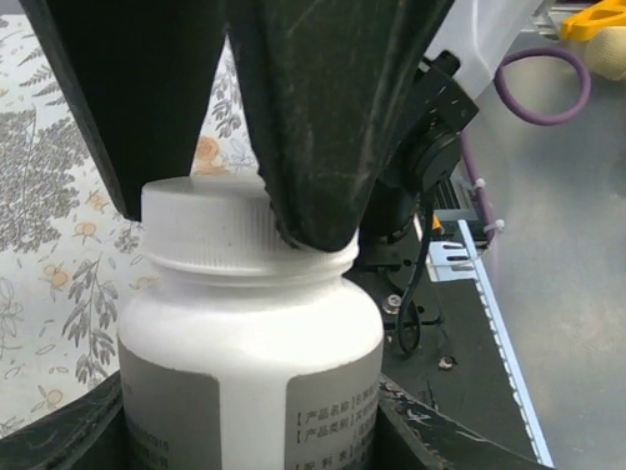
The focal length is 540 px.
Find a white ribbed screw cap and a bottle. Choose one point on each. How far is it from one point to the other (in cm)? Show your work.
White ribbed screw cap: at (210, 235), depth ≈ 7.9 cm
Bottle: at (250, 338), depth ≈ 8.1 cm
Offset in the image plane ≈ 1.6 cm
Depth offset = 8.1 - 7.9 = 0.2 cm
Total distance = √(offset in the image plane² + depth offset²) = √(1.6² + 0.2²) = 1.6 cm
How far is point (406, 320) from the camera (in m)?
0.374
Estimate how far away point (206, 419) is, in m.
0.084
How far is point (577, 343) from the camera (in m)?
0.385
